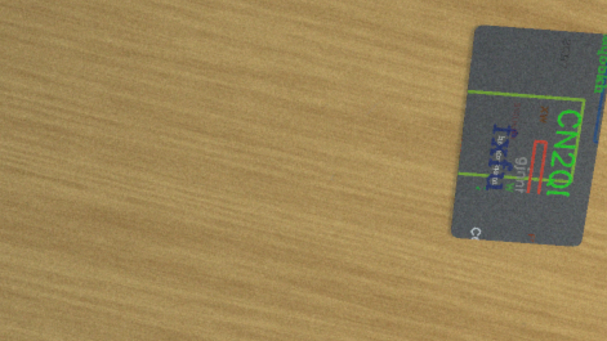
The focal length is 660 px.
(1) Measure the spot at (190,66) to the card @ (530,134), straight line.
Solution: I get 13.7 cm.
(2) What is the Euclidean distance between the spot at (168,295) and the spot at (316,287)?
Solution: It's about 6.3 cm.
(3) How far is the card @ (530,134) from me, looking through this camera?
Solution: That's 25.8 cm.
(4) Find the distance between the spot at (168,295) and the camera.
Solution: It's 28.4 cm away.
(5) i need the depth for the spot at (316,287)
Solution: It's 27.9 cm away.
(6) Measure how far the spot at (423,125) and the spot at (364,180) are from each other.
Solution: My estimate is 3.3 cm.
